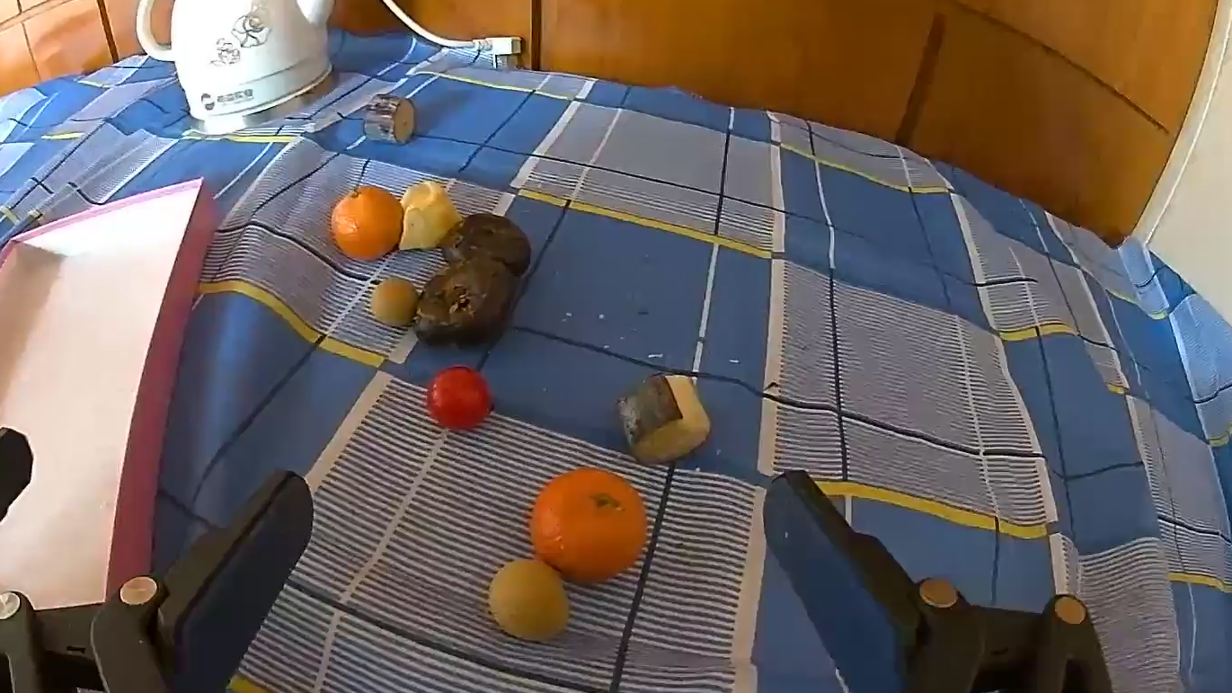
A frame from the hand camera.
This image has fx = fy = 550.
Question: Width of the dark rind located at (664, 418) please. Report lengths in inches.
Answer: 1.3 in

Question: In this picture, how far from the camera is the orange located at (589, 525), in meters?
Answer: 0.165 m

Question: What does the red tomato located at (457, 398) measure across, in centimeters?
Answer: 2.7 cm

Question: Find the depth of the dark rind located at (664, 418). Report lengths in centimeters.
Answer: 19.9 cm

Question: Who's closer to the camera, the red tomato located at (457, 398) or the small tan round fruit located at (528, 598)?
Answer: the small tan round fruit

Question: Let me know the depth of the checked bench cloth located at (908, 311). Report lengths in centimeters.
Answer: 28.5 cm

